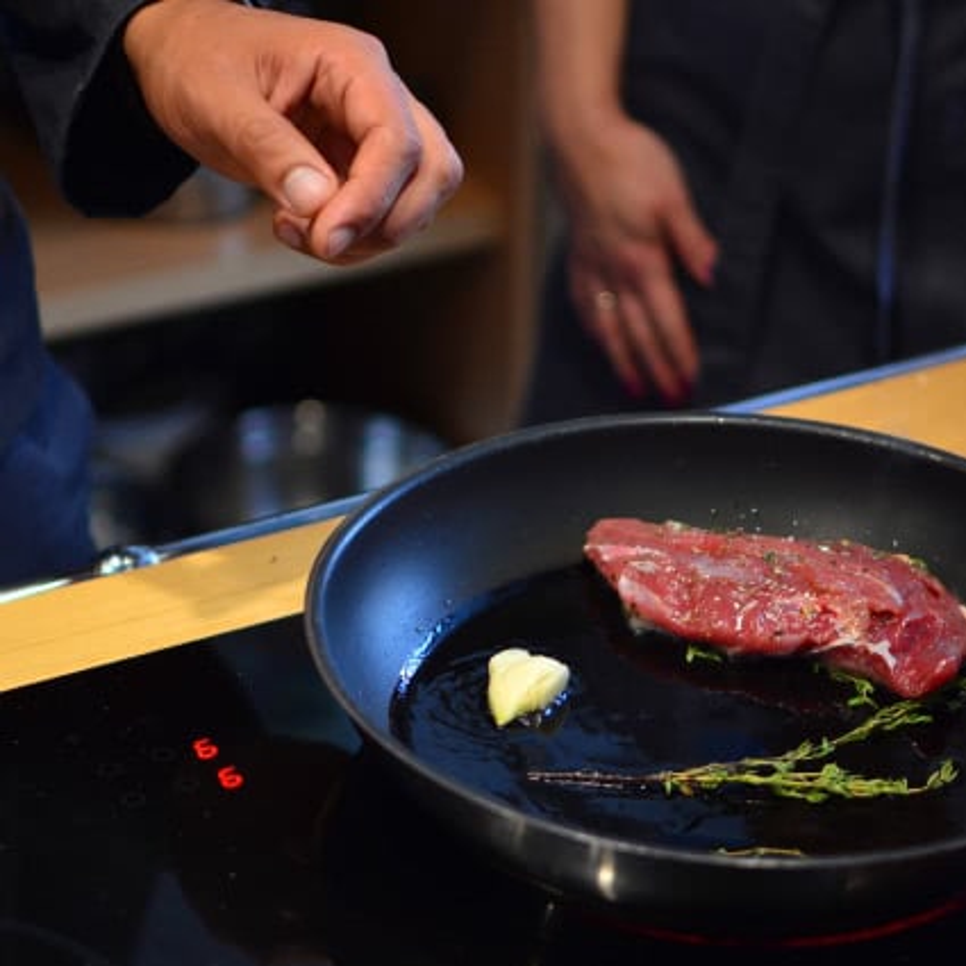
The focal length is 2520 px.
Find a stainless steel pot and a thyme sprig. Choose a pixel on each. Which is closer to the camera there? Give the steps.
Stainless steel pot: at (292, 462), depth ≈ 168.7 cm
Thyme sprig: at (805, 755), depth ≈ 81.8 cm
Compare the depths: 81.8 < 168.7
Answer: thyme sprig
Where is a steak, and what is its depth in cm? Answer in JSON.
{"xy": [789, 601], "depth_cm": 87.5}
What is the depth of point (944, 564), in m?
0.921
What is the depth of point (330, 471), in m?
1.681
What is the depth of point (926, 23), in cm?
120.3
